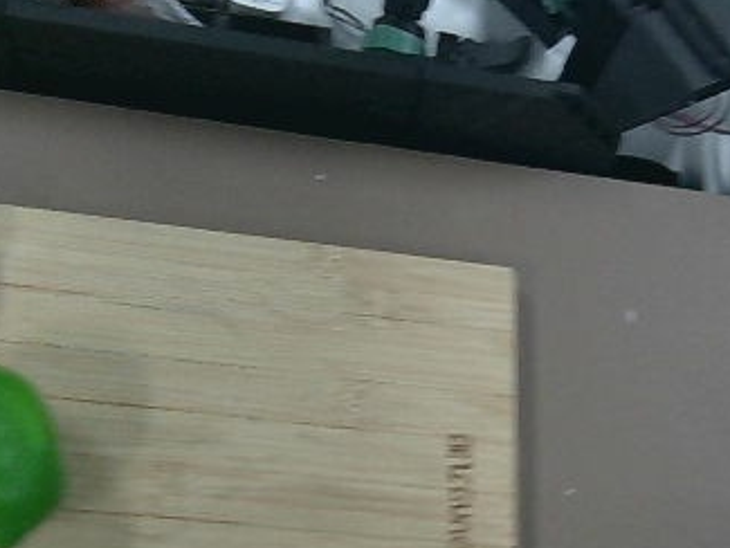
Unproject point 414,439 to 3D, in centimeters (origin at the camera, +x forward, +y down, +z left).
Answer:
(45.3, 7.2, -2.2)

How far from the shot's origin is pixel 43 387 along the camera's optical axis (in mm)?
448

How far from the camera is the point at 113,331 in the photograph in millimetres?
461

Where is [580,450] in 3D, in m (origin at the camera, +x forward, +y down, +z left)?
(0.462, 0.079, -0.097)

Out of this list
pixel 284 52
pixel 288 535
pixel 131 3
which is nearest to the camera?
pixel 288 535

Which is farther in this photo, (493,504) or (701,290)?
(701,290)

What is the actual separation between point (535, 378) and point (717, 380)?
0.291ft

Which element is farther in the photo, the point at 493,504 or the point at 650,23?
the point at 650,23

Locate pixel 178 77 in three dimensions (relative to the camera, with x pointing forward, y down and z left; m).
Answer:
(0.503, -0.092, 0.086)

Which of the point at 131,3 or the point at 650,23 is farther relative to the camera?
the point at 131,3

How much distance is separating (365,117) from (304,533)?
0.663 ft

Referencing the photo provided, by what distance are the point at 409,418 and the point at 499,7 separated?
1.006 feet

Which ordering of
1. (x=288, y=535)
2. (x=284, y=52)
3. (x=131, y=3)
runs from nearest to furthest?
1. (x=288, y=535)
2. (x=284, y=52)
3. (x=131, y=3)

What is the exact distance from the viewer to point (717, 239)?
0.52 meters

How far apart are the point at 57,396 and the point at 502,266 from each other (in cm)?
20.8

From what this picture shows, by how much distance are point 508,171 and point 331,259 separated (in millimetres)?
106

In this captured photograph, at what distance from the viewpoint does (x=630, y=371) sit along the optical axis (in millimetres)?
480

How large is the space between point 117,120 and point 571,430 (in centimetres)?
26.1

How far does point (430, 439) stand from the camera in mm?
454

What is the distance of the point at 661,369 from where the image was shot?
1.583 ft

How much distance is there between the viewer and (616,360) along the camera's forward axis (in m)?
0.48

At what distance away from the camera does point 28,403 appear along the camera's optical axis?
40.3cm

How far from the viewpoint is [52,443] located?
403 millimetres
